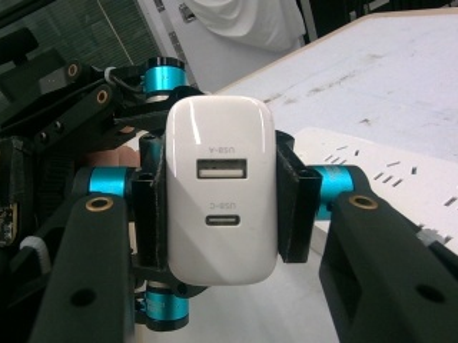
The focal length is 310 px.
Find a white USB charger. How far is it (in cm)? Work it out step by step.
Location: (219, 207)
Opposite edges: (219, 95), (223, 284)
Size in pixels = √((223 − 219)² + (284 − 95)²) = 189 px
Real size ≈ 5.7 cm
Distance = focal length × real size / size in pixels = 310 × 5.7 / 189 = 9.3 cm
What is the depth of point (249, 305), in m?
0.198
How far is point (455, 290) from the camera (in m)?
0.052
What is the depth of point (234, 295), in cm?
20.9
